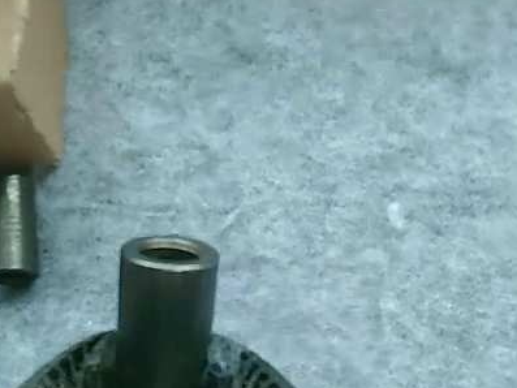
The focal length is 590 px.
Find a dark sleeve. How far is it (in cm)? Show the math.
Pixel: (167, 330)
Opposite edges: (119, 333), (210, 339)
Size in pixels = √((210 - 119)² + (339 - 333)²) = 91 px
True size ≈ 1.7 cm
Distance from the camera = focal length · true size / size in pixels = 590 · 1.7 / 91 = 11.0 cm
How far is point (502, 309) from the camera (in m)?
0.185
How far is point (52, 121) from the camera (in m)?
0.207
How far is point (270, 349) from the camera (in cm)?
18.7
